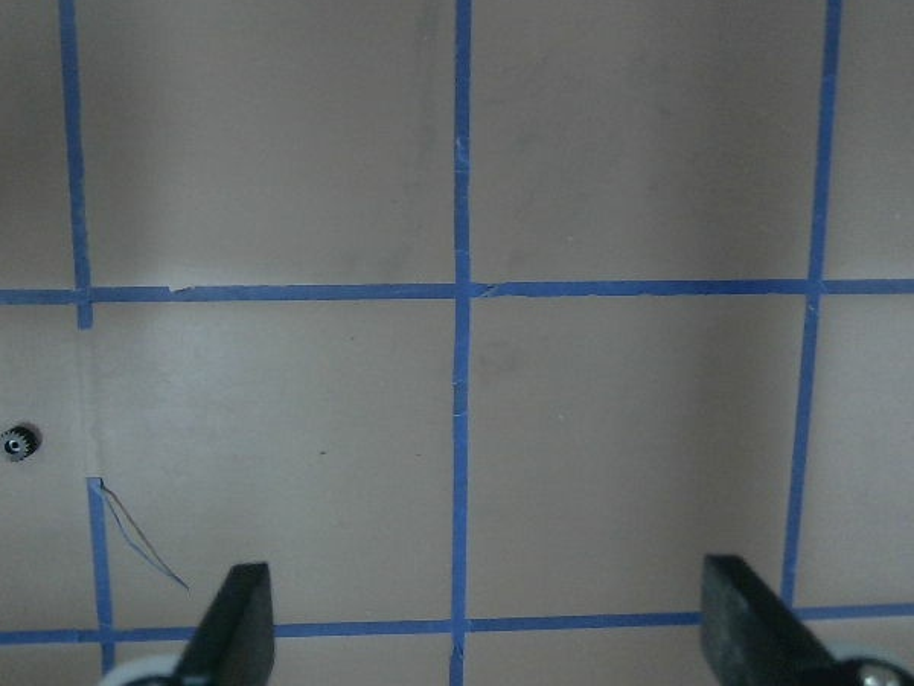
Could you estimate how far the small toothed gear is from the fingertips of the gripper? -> 41.2 centimetres
